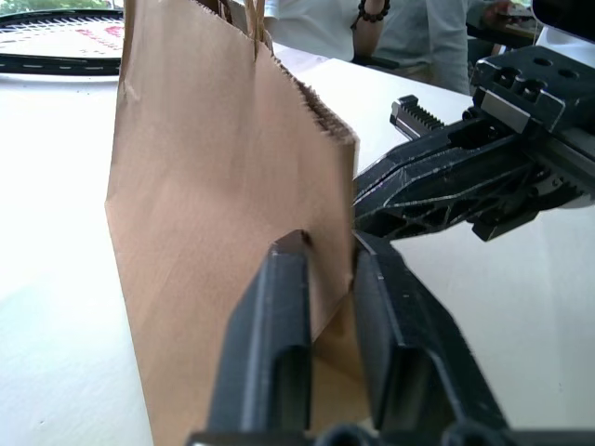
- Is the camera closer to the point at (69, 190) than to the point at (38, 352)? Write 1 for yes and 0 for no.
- 0
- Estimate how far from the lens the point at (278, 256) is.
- around 8.1 cm
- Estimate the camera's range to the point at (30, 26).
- around 47.9 cm
